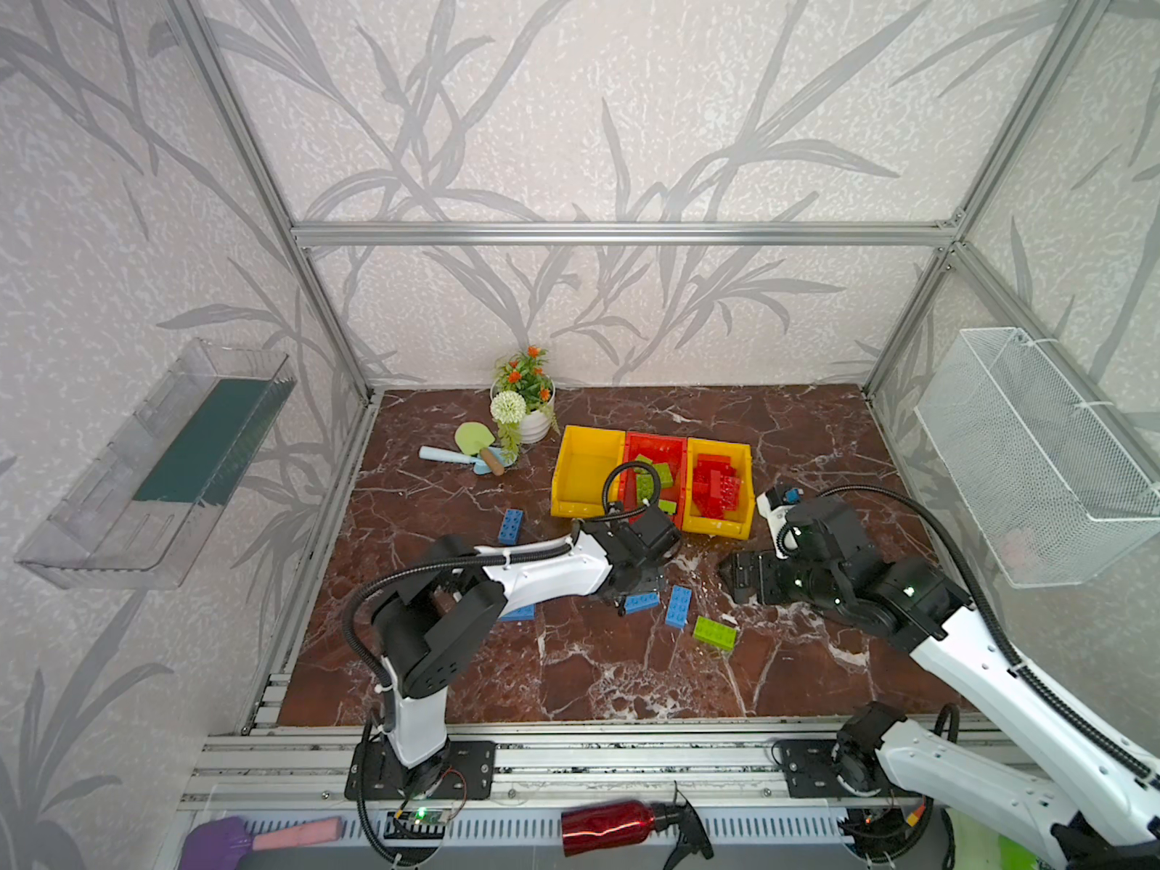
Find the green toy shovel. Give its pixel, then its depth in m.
(472, 439), 1.135 m
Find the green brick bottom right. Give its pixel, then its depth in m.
(708, 630), 0.866 m
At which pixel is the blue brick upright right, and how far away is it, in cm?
(676, 616), 88.1 cm
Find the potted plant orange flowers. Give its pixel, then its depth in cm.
(523, 400), 101.0 cm
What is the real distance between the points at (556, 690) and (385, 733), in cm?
26.4
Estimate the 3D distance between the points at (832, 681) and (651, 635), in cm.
28.6
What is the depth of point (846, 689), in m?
0.820
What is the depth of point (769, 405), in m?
1.203
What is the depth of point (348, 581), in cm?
93.8
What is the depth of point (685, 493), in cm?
96.3
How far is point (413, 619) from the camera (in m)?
0.495
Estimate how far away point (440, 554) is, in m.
0.505
